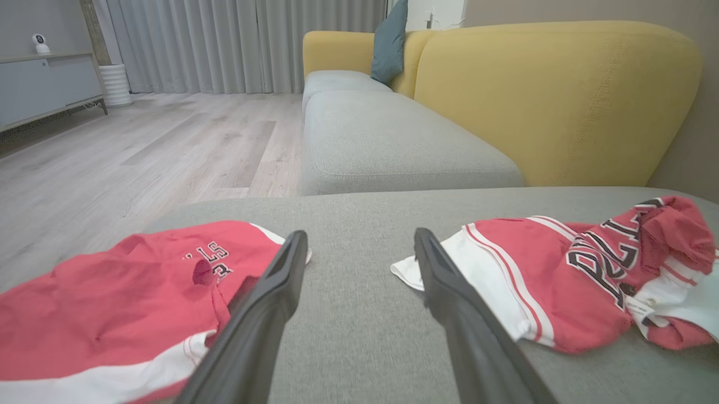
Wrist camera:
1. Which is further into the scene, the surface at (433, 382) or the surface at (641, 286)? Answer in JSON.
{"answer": "surface at (641, 286)"}
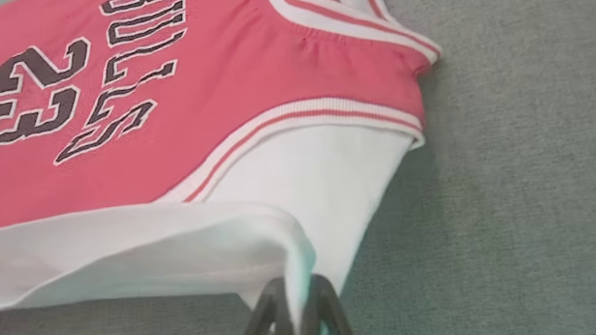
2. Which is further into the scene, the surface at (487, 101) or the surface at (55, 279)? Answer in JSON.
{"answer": "surface at (487, 101)"}
